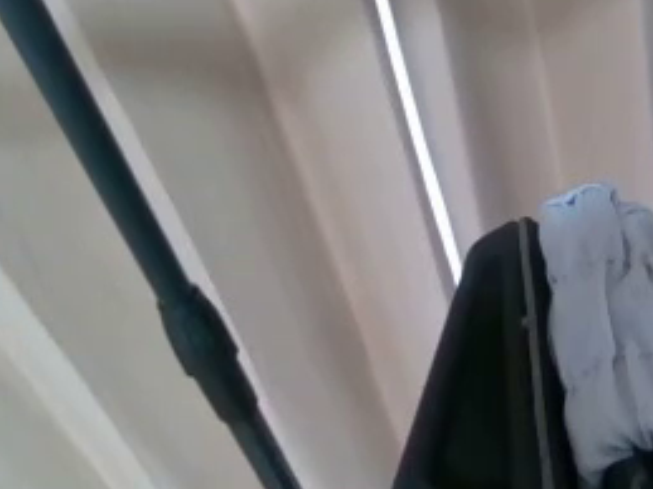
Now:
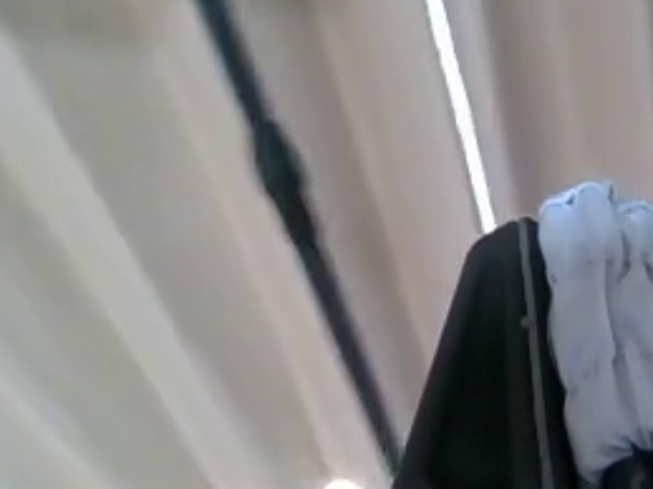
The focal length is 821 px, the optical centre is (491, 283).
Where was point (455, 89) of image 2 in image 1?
[431, 186]
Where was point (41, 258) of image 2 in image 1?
out of view
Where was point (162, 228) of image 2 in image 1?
[101, 335]
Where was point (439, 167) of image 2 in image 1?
[416, 268]
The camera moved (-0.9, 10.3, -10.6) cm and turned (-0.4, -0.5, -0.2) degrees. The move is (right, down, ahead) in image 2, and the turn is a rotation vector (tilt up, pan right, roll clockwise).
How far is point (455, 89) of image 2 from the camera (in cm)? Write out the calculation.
Match in image 1: (431, 186)
Lens distortion: small
Corrected for the turn = (431, 186) rotated by (0.4, 0.5, 0.2) degrees = (438, 180)
Disparity in y = 180 - 89 = 91 px
Pixels from centre = 180 - 283 = -103 px
Depth = (focal length * move down - pixels from centre * move ahead) / disparity = (821 * 10.3 - (-103) * (-10.6)) / 91 = (8456.3 - 1091.8) / 91 = 7364.5 / 91 = 80.9 cm
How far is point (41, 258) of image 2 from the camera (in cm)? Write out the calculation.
Match in image 1: out of view, so can't triangulate
Depth by eye ≈ 89.8 cm
